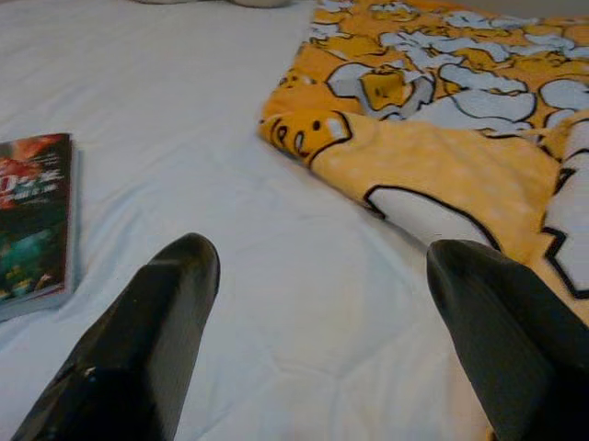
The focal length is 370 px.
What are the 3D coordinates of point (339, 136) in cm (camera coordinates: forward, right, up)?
(36.9, 4.5, 8.0)

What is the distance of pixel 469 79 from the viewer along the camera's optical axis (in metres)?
0.552

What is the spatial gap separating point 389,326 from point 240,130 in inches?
11.10

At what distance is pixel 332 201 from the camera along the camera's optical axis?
0.326 m

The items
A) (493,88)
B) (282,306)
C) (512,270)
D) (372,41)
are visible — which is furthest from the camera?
(372,41)

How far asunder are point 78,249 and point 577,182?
1.149 ft

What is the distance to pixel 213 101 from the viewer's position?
488 millimetres

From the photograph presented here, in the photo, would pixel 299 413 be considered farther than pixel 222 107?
No

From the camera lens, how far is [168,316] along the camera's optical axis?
0.218 ft

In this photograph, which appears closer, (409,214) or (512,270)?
(512,270)

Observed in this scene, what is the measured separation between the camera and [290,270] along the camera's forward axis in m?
0.266

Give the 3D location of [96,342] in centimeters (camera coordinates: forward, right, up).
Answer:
(6.0, -3.2, -2.0)

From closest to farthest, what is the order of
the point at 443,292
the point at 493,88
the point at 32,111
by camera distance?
the point at 443,292, the point at 32,111, the point at 493,88

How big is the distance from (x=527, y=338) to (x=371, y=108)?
0.424 metres

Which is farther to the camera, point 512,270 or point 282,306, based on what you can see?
point 282,306

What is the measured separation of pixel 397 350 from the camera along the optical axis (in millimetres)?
222

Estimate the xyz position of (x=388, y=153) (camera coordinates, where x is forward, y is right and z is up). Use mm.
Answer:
(341, 87, 59)

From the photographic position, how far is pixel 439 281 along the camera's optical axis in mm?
99

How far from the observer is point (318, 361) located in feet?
0.716

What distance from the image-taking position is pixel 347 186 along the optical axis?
1.070 ft

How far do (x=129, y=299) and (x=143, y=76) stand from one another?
56.7 cm

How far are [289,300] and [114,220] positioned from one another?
0.161 m

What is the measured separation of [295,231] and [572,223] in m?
0.182
